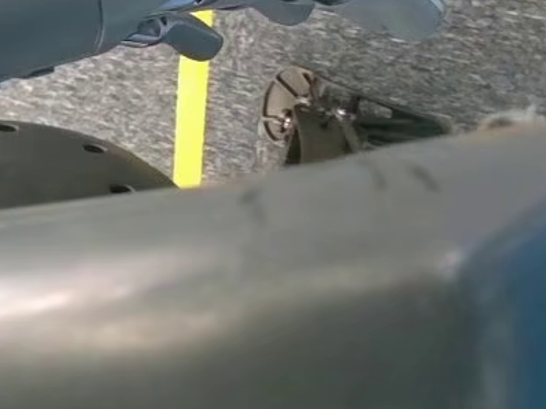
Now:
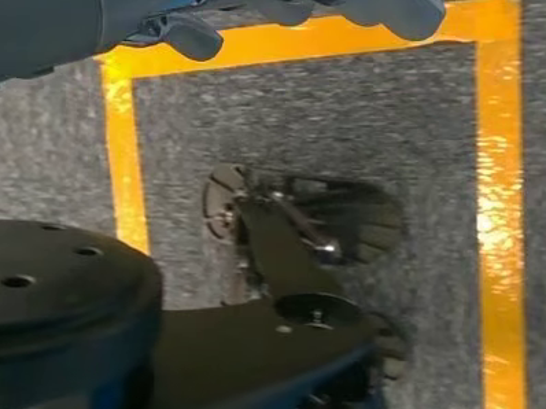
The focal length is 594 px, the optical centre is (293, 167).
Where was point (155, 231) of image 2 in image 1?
[214, 117]
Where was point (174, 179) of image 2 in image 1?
[242, 70]
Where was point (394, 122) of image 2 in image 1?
[479, 63]
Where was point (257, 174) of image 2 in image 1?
[324, 85]
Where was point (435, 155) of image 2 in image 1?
[513, 108]
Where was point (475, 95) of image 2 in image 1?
out of view
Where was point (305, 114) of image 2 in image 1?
[387, 33]
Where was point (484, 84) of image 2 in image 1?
out of view
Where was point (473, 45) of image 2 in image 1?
out of view
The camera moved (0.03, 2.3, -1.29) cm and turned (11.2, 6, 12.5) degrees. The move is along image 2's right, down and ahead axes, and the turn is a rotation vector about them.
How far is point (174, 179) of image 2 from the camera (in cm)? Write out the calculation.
Match in image 1: (242, 70)
Lens distortion: small
With the camera's turn undone = (242, 70) rotated by (-11.2, -6, -12.5) degrees = (172, 206)
Parallax in y = 206 - 179 = 27 px
Pixels from centre = 206 - 167 = 39 px
Depth = (focal length · move down - pixels from centre · move ahead) / parallax = (594 · 2.3 - 39 · (-1.29)) / 27 = (1366.2 - (-50.31)) / 27 = 1416.51 / 27 = 52.5 cm
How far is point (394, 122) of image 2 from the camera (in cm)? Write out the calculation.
Match in image 1: (479, 63)
Lens distortion: small
With the camera's turn undone = (479, 63) rotated by (-11.2, -6, -12.5) degrees = (397, 151)
Parallax in y = 151 - 122 = 29 px
Pixels from centre = 151 - 167 = -16 px
Depth = (focal length · move down - pixels from centre · move ahead) / parallax = (594 · 2.3 - (-16) · (-1.29)) / 29 = (1366.2 - 20.64) / 29 = 1345.56 / 29 = 46.4 cm
